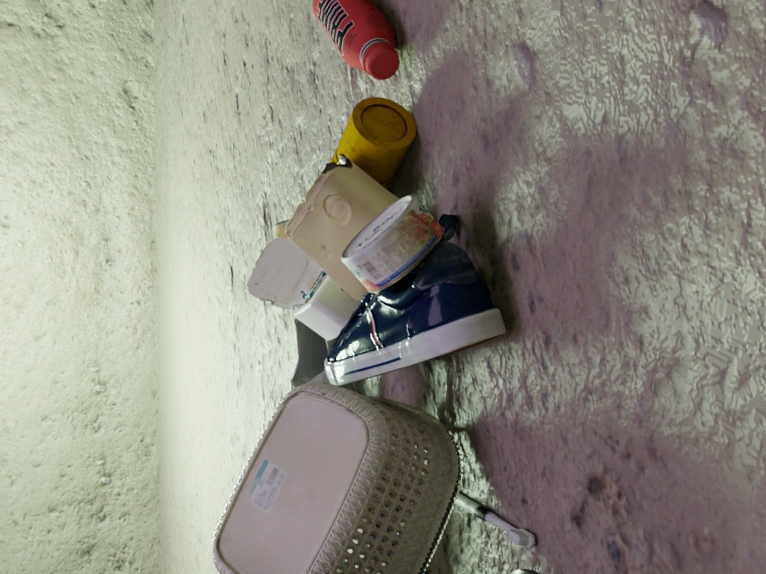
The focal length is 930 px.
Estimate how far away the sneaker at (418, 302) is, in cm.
89.9
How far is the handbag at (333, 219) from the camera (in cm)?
94.9
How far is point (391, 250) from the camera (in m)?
0.782
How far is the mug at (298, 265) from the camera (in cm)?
122.1
